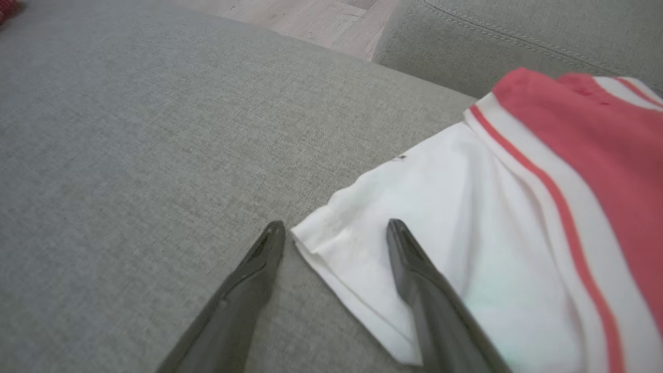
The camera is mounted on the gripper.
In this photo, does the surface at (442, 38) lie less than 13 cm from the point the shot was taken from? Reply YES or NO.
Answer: NO
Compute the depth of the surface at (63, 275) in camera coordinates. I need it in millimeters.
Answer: In camera coordinates, the surface at (63, 275) has a depth of 94 mm.
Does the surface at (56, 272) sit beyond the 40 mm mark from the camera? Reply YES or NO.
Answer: YES
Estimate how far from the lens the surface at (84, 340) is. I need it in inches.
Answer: The surface at (84, 340) lies at roughly 3.3 in from the camera.
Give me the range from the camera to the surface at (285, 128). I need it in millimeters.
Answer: The camera is separated from the surface at (285, 128) by 130 mm.
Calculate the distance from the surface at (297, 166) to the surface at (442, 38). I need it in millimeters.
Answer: A straight line from the surface at (297, 166) to the surface at (442, 38) would be 283 mm long.
